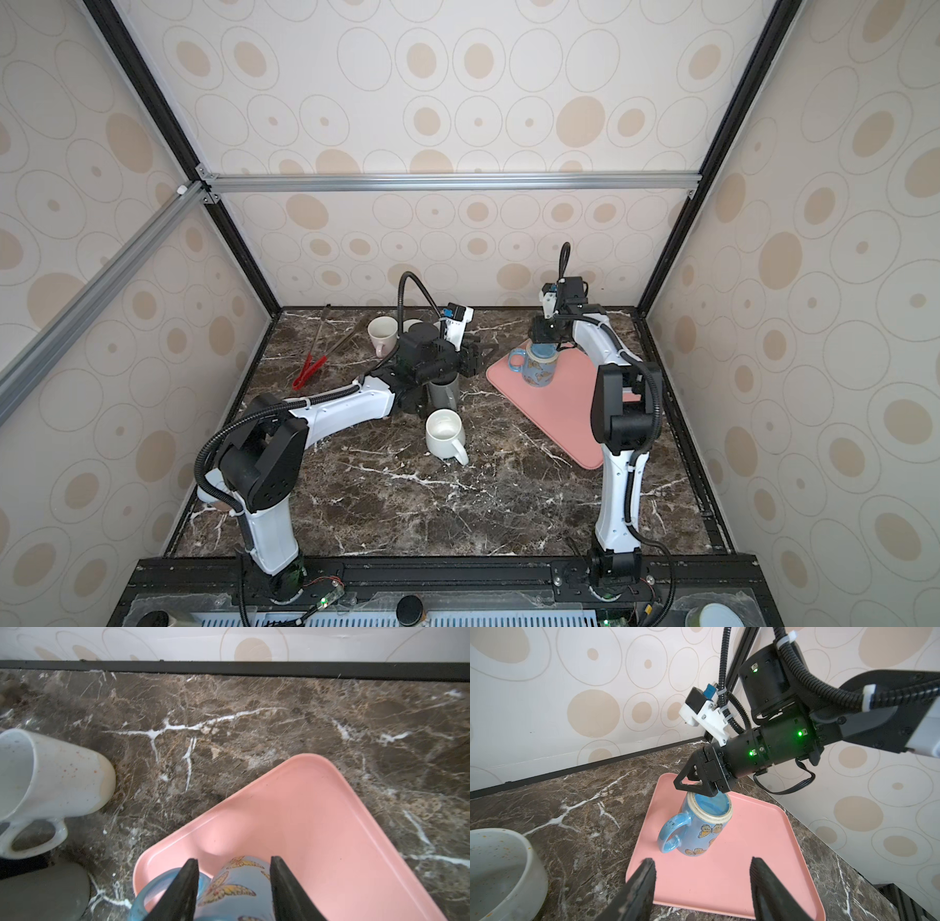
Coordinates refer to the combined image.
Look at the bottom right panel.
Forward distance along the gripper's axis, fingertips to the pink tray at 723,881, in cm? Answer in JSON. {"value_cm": 12.7}
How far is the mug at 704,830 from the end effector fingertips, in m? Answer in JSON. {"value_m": 0.169}
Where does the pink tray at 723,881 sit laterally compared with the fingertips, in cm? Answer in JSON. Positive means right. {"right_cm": 4.1}
